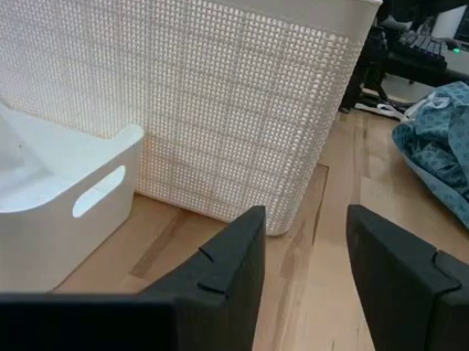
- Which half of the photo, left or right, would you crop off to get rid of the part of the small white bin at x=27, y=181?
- left
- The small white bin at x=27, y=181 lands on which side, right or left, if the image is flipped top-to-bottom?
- left
